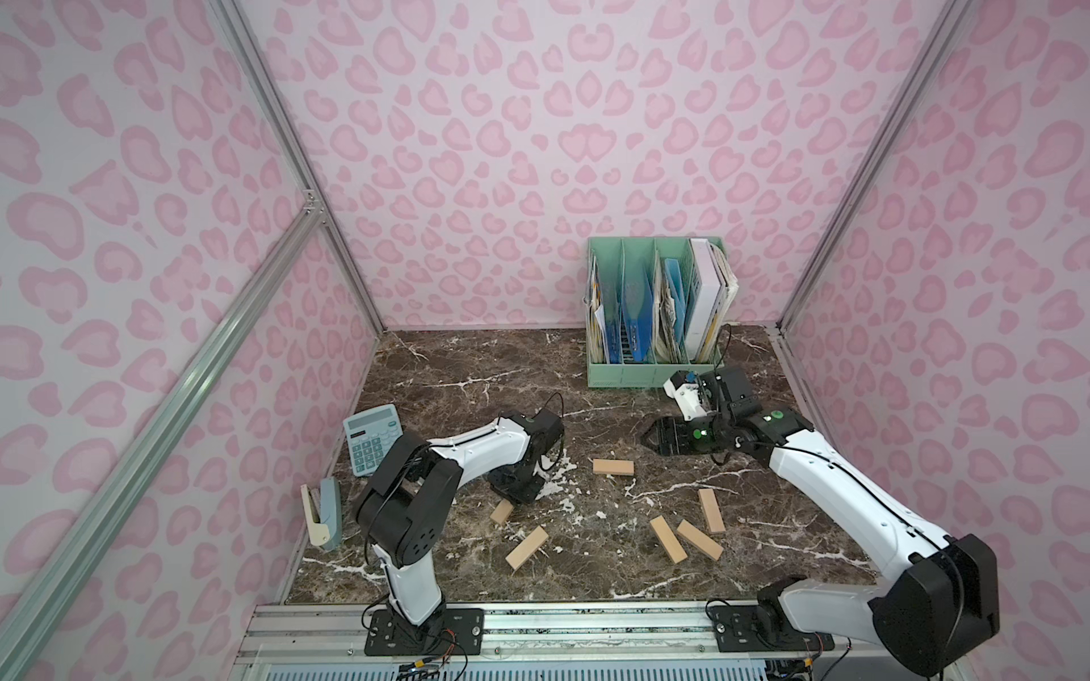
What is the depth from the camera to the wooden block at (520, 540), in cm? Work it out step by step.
Physical size ~ 8.7 cm
Edge pixels: (504, 557), (537, 524)
Size in pixels = sqrt((537 - 504)**2 + (557 - 524)**2) = 47 px
Focal length ~ 420 px
Distance from the camera = focal length * physical size / size in pixels = 420 * 8.7 / 47 = 77.7 cm
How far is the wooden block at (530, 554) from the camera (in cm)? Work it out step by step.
Physical size ~ 8.6 cm
Edge pixels: (514, 570), (547, 537)
Size in pixels = sqrt((547 - 514)**2 + (570 - 537)**2) = 47 px
Distance from the camera = focal length * physical size / size in pixels = 420 * 8.6 / 47 = 76.9 cm
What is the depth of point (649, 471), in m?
0.950
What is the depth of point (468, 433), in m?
0.597
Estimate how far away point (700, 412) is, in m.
0.742
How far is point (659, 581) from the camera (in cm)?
80.4
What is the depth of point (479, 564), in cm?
82.9
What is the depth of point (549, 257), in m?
1.105
